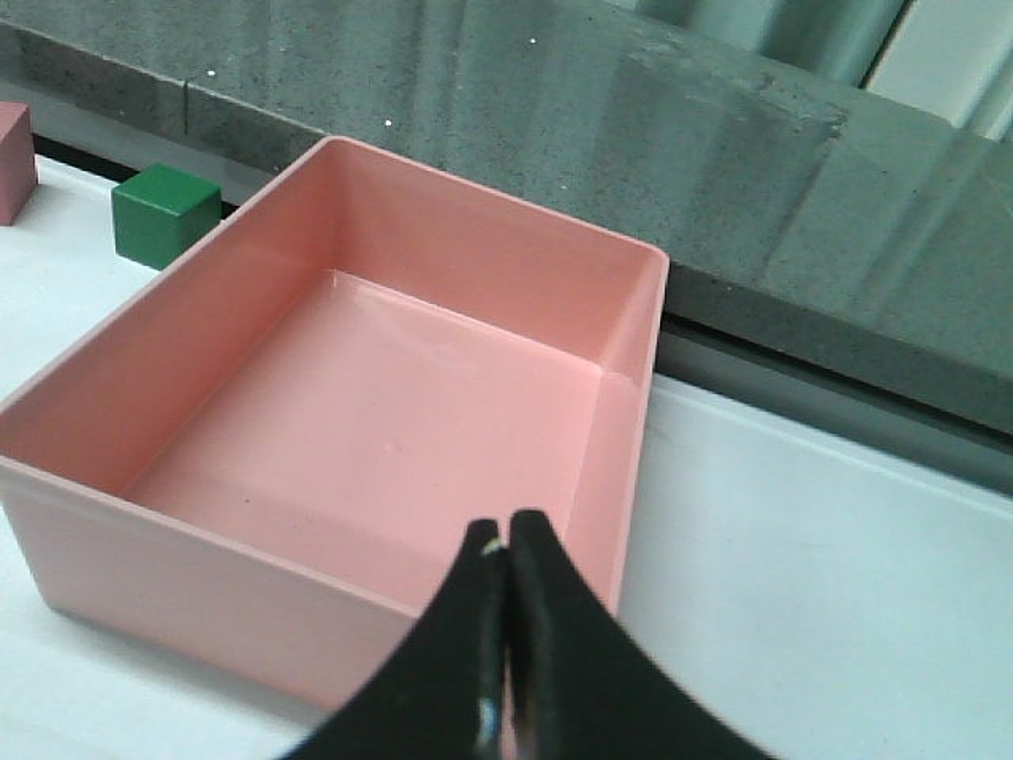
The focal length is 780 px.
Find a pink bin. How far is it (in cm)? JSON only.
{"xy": [402, 352], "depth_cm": 51.8}
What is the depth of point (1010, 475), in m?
0.570
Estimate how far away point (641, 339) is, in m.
0.465
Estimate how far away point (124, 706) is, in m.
0.316
